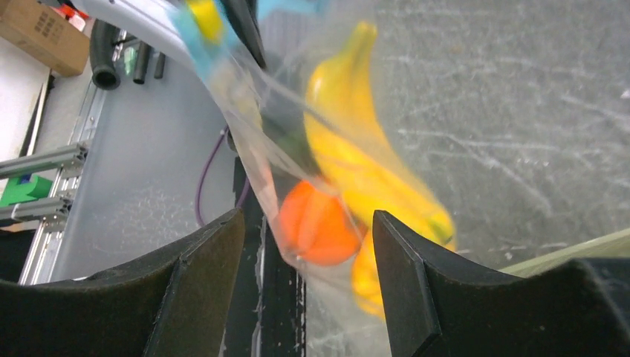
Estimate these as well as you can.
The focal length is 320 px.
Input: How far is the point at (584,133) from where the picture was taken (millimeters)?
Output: 402
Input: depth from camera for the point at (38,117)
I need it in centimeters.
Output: 219.4
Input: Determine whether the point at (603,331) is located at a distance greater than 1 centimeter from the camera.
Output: yes
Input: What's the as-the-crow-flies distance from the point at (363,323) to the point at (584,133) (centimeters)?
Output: 36.6
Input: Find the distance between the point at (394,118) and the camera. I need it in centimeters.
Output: 49.5
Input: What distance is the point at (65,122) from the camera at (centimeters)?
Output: 212.2
